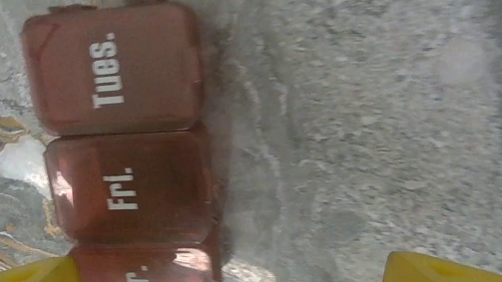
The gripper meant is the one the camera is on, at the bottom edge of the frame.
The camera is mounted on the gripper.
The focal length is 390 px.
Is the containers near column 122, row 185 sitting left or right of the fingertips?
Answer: left
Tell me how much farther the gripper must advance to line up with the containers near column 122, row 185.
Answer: around 0.9cm
